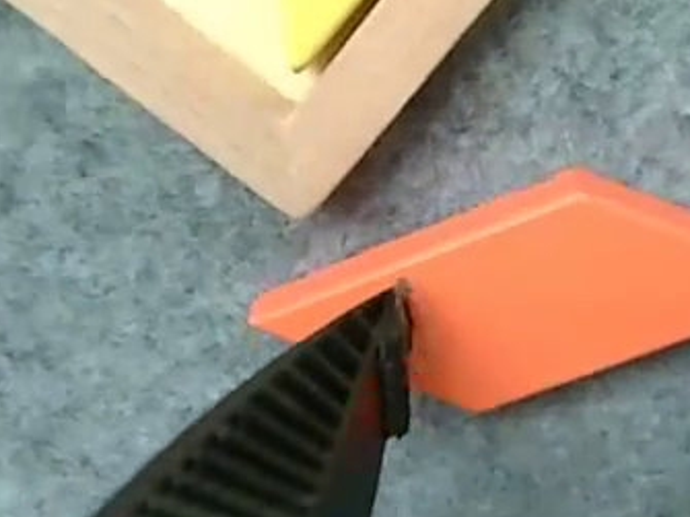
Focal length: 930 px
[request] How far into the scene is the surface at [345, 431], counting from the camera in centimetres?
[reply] 10.3
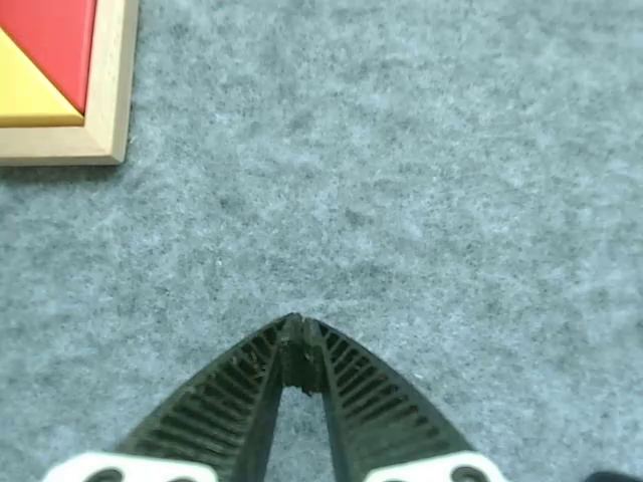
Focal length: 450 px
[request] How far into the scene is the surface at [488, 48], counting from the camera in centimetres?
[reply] 14.7
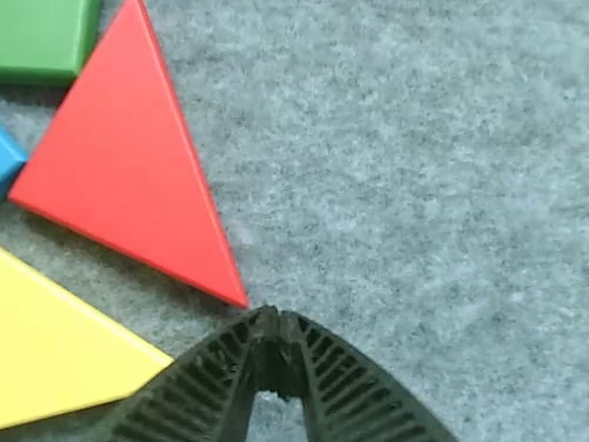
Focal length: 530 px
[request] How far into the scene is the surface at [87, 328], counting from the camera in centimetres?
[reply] 13.0
